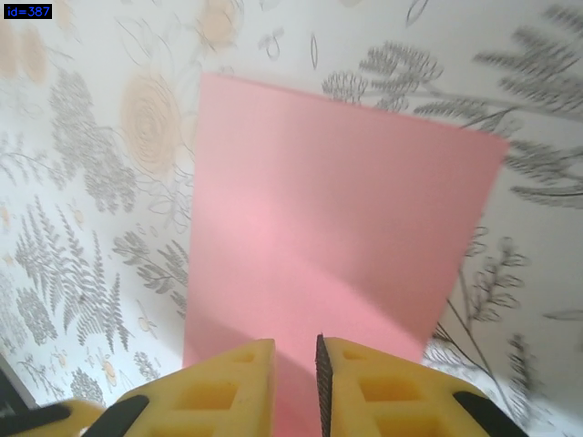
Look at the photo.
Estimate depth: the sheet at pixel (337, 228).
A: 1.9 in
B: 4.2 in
B
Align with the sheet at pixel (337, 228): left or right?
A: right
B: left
A
